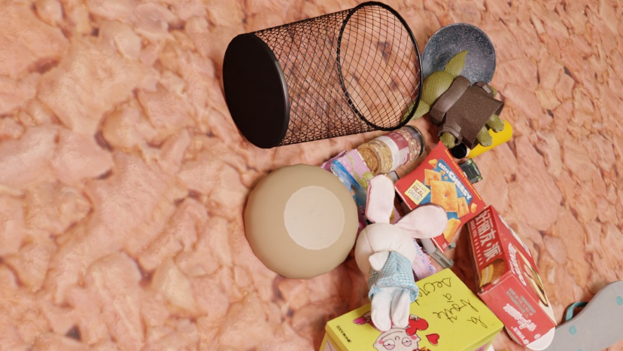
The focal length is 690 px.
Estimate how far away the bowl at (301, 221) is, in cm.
88.5
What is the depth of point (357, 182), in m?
0.96
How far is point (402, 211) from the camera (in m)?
1.04
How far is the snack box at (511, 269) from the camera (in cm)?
104.4
